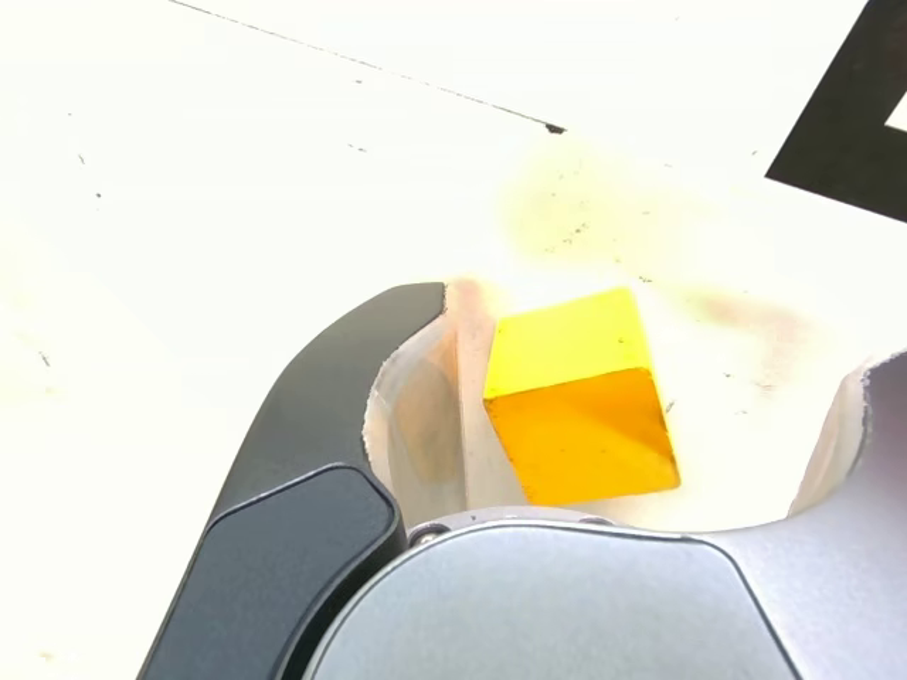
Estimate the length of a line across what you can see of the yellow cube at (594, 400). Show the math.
Real size ≈ 4.0 cm
Endpoints: (494, 425), (655, 386)
Size in the image = √((655 − 494)² + (425 − 386)²) = 166 px
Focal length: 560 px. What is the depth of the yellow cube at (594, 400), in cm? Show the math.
Depth = focal length × real size / size in the image = 560 × 4.0 / 166 = 13.5 cm
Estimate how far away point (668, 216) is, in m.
0.14
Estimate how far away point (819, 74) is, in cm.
12.3
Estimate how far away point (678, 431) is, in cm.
17.9
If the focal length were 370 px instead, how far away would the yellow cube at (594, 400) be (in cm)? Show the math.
Depth = focal length × real size / size in the image = 370 × 4.0 / 166 = 8.9 cm
